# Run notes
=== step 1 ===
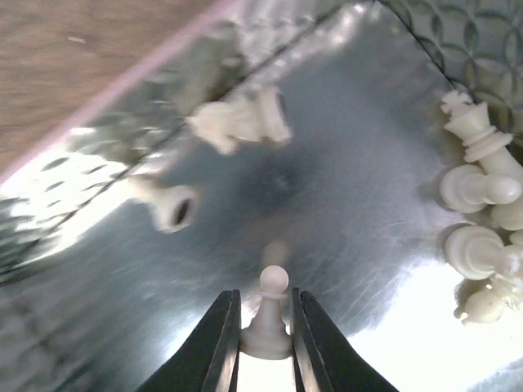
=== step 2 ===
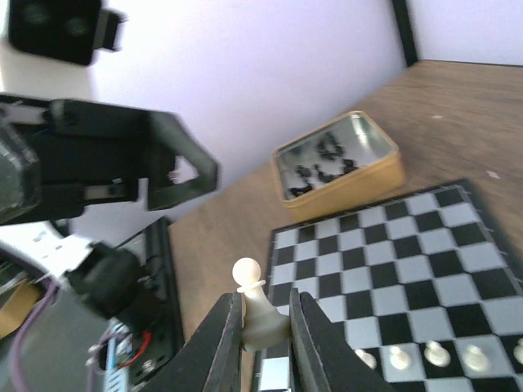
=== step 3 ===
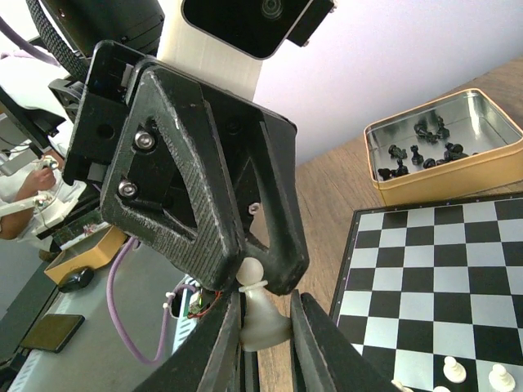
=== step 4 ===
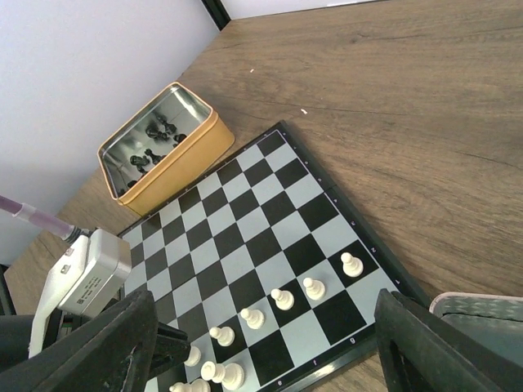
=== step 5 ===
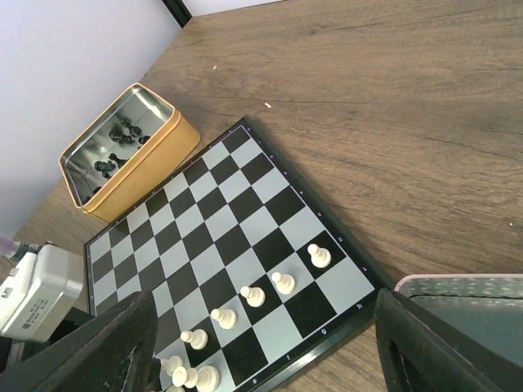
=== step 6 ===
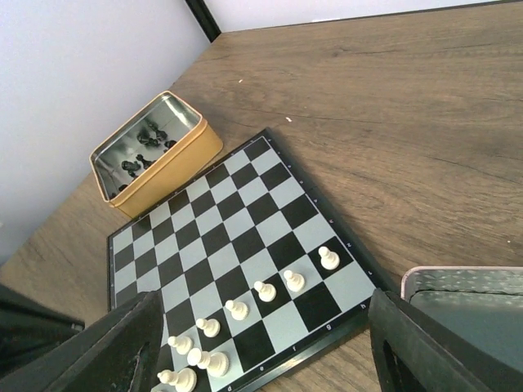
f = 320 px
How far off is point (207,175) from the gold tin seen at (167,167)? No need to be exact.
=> 61 mm
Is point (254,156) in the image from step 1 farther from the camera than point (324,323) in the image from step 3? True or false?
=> True
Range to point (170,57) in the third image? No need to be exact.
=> 129 mm
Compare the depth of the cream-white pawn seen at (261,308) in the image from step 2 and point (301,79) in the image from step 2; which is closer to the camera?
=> The cream-white pawn seen at (261,308) in the image from step 2
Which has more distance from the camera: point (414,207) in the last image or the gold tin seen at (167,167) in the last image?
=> The gold tin seen at (167,167) in the last image
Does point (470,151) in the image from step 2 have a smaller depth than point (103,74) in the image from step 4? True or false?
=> True
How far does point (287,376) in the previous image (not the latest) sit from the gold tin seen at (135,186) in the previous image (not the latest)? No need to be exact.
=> 304 mm
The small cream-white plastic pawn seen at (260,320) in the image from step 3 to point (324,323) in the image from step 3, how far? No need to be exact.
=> 21 mm
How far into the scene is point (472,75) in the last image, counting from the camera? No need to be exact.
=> 352 mm
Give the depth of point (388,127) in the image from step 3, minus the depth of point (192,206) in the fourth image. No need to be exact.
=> 166 mm
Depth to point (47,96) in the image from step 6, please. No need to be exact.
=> 615 mm
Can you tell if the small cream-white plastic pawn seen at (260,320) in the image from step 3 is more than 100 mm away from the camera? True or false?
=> False
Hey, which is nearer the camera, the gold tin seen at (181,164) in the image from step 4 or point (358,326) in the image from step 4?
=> Point (358,326) in the image from step 4
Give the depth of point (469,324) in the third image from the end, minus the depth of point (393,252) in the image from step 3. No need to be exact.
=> -172 mm
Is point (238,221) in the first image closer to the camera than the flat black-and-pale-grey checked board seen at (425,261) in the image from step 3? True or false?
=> True
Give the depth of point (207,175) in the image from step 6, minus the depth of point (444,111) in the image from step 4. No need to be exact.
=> 111 mm
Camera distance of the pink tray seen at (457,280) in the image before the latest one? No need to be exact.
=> 184 mm
